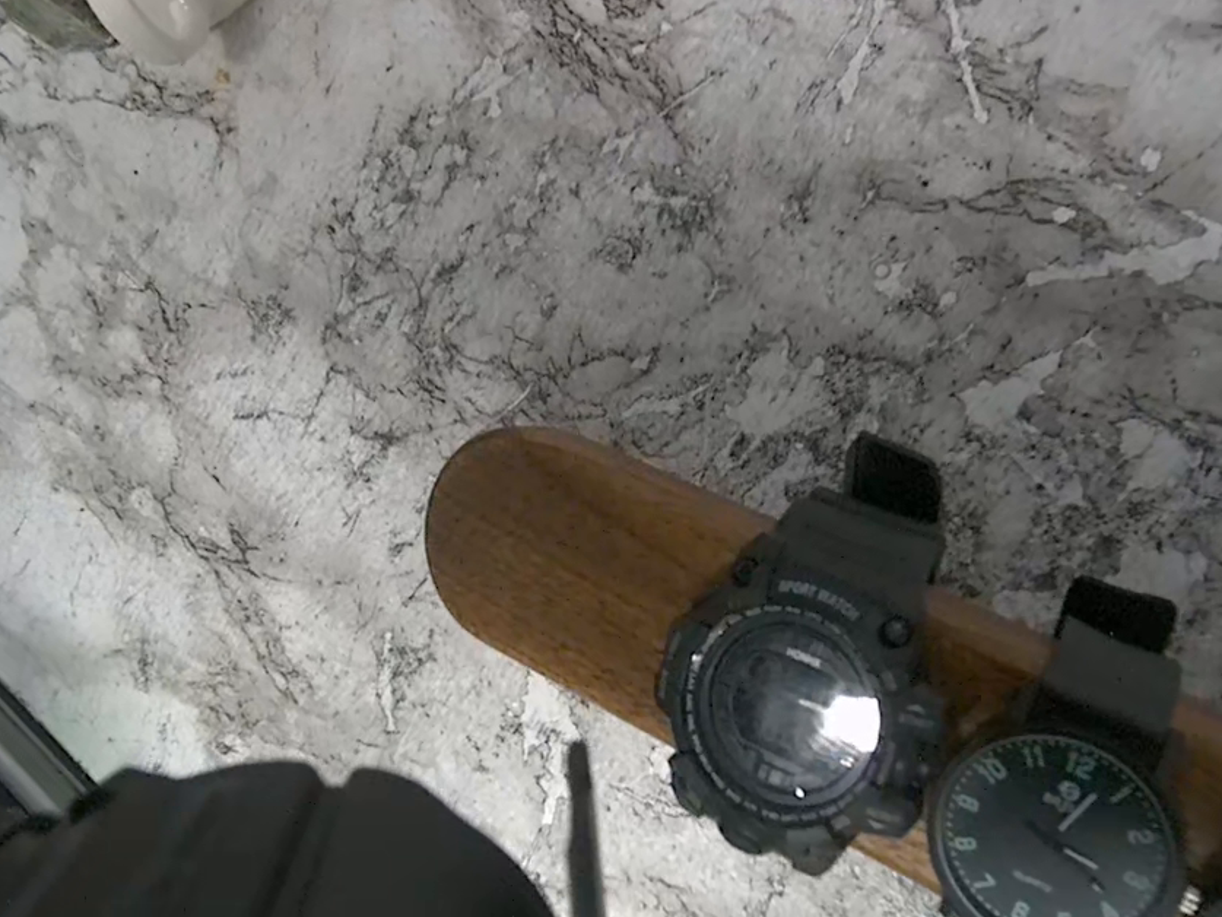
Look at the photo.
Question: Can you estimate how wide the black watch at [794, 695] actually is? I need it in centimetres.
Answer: 4.7

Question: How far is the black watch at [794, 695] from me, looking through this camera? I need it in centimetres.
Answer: 18.1

